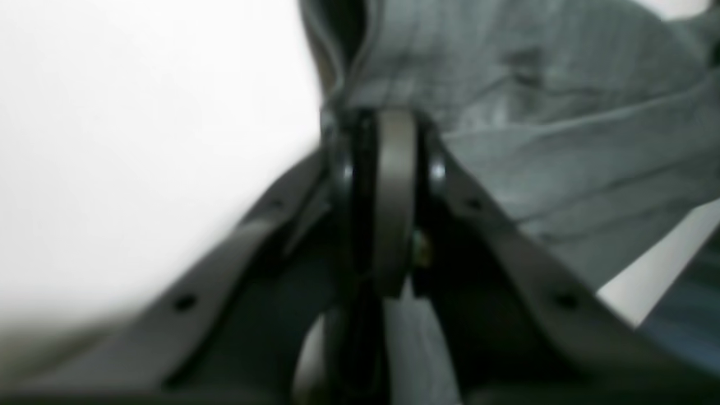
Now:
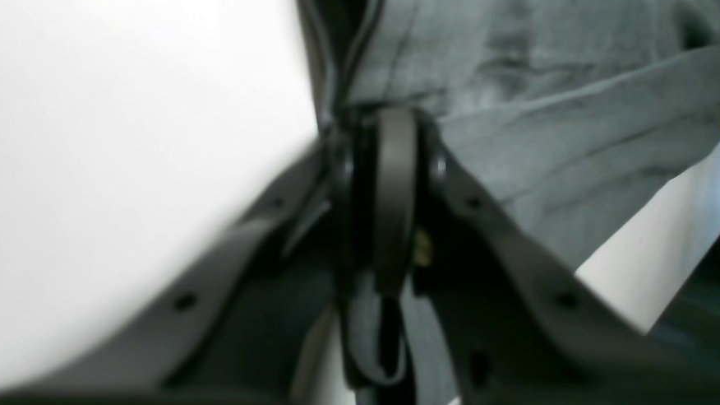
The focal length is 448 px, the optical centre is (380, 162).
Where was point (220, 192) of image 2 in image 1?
[58, 276]
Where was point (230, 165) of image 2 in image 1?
[65, 245]
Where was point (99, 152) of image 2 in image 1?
out of view
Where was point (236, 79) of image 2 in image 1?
[51, 148]
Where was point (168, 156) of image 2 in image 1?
out of view
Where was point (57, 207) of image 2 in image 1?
out of view
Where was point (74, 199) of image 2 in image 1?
out of view
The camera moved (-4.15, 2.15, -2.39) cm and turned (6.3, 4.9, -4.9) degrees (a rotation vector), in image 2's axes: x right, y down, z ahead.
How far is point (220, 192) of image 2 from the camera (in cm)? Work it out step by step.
Same point in image 1: (58, 276)
Lens distortion: small
Corrected for the turn = (58, 276) rotated by (-6.3, -4.9, 4.9) degrees = (-28, 307)
Parallax in x = -28 − 220 = -248 px
Pixels from centre = -28 − 380 = -408 px
Depth = (focal length × move right − pixels from centre × move ahead) ÷ parallax = (448 × (-4.15) − (-408) × (-2.39)) ÷ (-248) = (-1859.2 − 975.12) ÷ (-248) = -2834.32 ÷ (-248) = 11.4 cm
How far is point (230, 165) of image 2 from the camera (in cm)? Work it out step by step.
Same point in image 1: (65, 245)
Lens distortion: small
Corrected for the turn = (65, 245) rotated by (-6.3, -4.9, 4.9) degrees = (-14, 273)
Parallax in x = -14 − 230 = -244 px
Pixels from centre = -14 − 380 = -394 px
Depth = (focal length × move right − pixels from centre × move ahead) ÷ parallax = (448 × (-4.15) − (-394) × (-2.39)) ÷ (-244) = (-1859.2 − 941.66) ÷ (-244) = -2800.86 ÷ (-244) = 11.5 cm
